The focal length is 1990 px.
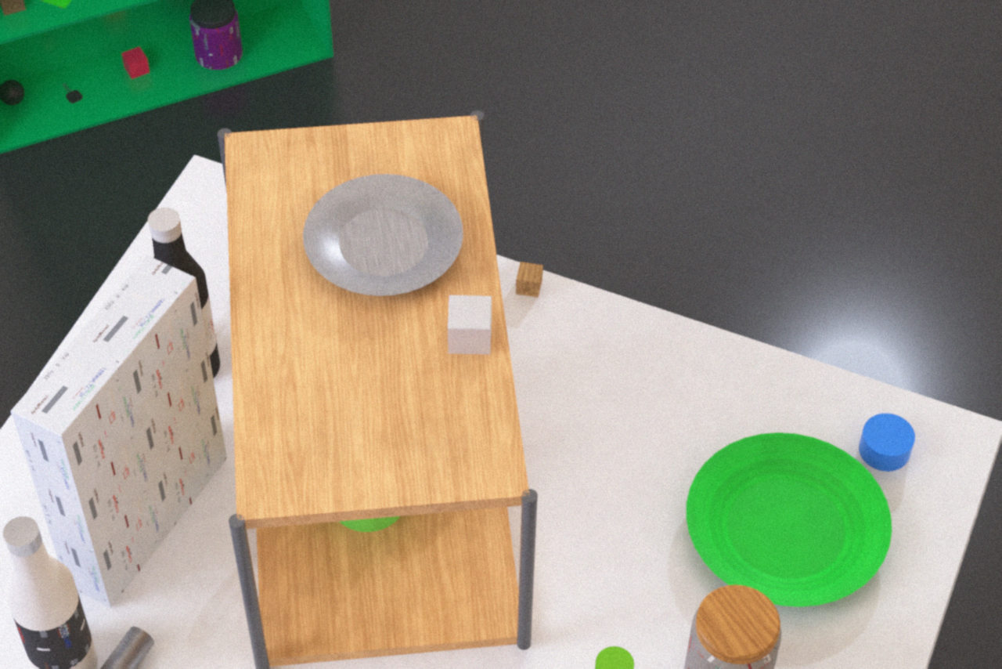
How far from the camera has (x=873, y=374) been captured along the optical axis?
3019 mm

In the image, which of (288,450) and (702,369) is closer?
(288,450)

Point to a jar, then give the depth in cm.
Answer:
[734,631], 174.1 cm

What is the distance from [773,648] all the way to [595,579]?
226mm

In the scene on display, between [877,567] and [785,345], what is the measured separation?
3.854 feet

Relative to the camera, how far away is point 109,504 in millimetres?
1797

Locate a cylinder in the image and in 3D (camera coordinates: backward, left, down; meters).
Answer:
[886,442], at (-1.982, -0.385, 0.107)

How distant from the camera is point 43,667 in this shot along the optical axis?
179.9cm

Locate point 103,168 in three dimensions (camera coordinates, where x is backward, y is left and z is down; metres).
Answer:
(-3.260, 0.652, -0.272)

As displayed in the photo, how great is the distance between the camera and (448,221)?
6.028 feet

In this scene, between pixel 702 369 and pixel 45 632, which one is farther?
pixel 702 369

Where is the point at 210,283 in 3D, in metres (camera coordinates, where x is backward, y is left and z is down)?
(-2.133, 0.311, -0.054)

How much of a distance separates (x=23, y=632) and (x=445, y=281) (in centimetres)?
48.8

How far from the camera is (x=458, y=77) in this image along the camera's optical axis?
11.146 feet

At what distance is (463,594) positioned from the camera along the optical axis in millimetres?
1886

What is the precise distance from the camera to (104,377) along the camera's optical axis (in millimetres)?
1699

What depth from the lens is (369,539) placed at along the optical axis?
6.306ft

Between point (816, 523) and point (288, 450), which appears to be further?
point (816, 523)

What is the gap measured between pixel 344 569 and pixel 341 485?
9.77 inches
